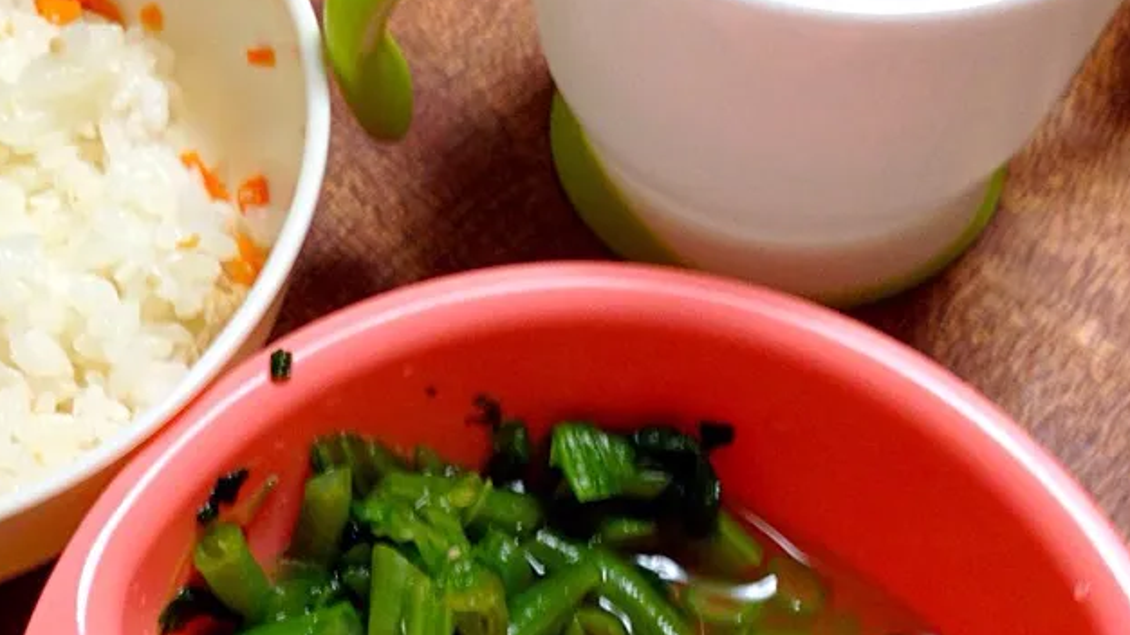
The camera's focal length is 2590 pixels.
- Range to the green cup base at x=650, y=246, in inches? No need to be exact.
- 14 inches or so.
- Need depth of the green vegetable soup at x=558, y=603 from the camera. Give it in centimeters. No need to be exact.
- The green vegetable soup at x=558, y=603 sits about 33 centimeters away.
